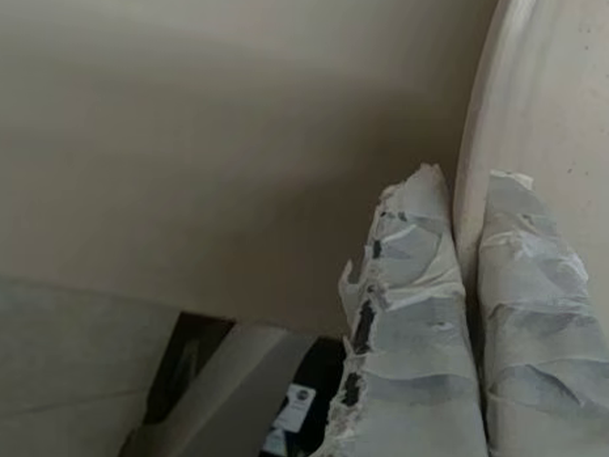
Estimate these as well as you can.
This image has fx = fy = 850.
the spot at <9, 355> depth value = 118.2 cm
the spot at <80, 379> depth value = 120.5 cm
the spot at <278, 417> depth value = 99.2 cm
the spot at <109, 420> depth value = 123.3 cm
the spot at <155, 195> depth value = 16.1 cm
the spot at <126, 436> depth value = 124.3 cm
